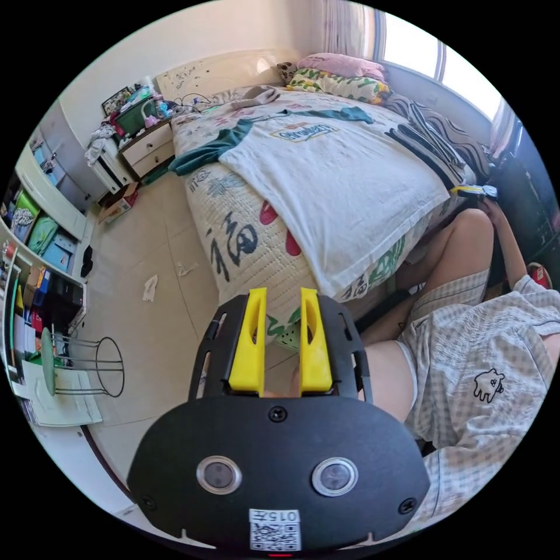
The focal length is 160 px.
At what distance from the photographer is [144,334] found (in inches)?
29.43

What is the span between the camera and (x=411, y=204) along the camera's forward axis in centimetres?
28.4

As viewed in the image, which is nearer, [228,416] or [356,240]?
[228,416]

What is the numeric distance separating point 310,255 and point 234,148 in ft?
1.378

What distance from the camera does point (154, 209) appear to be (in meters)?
1.049

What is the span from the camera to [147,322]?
769 mm

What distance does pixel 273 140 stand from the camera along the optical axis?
377mm

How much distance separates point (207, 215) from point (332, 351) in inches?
12.99

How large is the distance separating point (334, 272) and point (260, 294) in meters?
0.148

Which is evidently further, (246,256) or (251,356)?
(246,256)

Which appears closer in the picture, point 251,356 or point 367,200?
point 251,356

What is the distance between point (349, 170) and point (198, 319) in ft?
2.872

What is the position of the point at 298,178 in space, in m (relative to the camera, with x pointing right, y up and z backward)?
(0.031, 0.212, -0.285)

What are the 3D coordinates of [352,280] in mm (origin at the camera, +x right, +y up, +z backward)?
(103, 6, -233)

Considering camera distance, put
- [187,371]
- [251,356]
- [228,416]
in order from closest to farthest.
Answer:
[228,416] → [251,356] → [187,371]

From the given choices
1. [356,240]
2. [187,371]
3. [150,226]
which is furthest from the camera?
[150,226]

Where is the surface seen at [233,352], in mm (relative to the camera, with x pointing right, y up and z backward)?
(-24, -32, -73)

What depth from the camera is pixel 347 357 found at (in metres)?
0.070

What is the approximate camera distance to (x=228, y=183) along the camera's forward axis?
294 mm

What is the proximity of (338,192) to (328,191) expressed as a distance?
1.8 cm

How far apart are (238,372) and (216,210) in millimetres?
306

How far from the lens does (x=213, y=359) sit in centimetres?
6.9

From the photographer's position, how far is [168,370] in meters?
0.696
